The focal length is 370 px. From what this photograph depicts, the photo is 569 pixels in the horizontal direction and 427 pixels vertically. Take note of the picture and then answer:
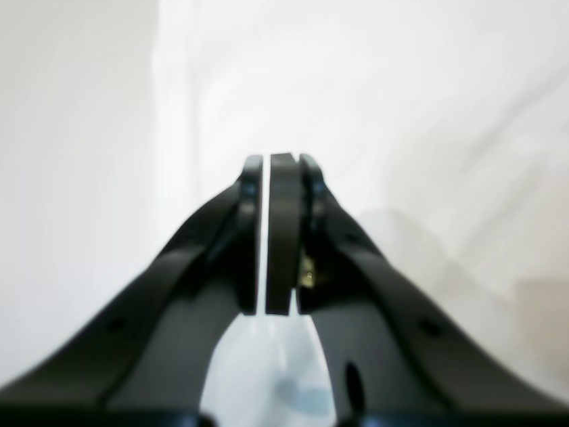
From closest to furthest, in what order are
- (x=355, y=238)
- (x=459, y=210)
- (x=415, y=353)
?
(x=415, y=353)
(x=355, y=238)
(x=459, y=210)

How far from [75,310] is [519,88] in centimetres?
25.4

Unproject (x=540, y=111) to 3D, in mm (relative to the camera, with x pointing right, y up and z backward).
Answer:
(120, 48, -172)

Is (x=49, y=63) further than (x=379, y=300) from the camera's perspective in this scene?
Yes

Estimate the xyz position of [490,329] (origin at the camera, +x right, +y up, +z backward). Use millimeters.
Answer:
(94, -53, -169)

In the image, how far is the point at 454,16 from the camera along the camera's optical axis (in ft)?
0.590

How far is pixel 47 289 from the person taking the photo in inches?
8.03

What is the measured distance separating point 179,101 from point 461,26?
0.490 feet

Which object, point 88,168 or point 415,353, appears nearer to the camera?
point 415,353

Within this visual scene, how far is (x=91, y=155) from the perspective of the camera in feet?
0.677

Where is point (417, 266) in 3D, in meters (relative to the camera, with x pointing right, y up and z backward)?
(0.063, -0.025, -0.175)

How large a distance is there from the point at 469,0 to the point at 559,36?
1.79 inches

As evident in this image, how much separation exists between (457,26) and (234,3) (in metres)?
0.117

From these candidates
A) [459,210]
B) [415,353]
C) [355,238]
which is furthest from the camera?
[459,210]

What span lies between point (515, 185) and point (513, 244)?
0.027 metres

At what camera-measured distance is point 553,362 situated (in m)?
0.165

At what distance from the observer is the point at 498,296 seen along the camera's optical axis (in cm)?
17.0

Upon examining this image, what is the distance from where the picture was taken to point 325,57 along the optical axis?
0.618 ft

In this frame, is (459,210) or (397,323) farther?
(459,210)

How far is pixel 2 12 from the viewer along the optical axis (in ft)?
0.726

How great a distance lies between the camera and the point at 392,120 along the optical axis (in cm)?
18.2

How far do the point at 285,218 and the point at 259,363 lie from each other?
116 mm

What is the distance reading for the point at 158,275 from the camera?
0.074m
